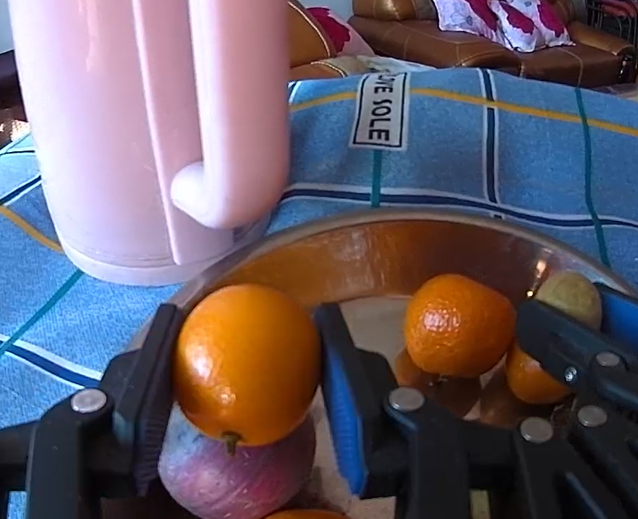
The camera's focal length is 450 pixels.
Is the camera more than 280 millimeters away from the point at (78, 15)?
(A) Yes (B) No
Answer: (B)
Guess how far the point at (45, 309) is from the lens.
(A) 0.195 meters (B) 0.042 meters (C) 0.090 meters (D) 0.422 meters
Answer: (A)
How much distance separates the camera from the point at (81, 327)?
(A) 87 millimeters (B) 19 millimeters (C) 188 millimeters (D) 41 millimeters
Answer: (C)
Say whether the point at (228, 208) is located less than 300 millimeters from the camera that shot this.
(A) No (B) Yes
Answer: (B)
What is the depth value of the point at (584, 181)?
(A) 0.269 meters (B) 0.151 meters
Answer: (A)
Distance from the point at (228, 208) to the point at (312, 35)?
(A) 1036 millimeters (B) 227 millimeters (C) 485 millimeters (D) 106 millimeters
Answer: (A)
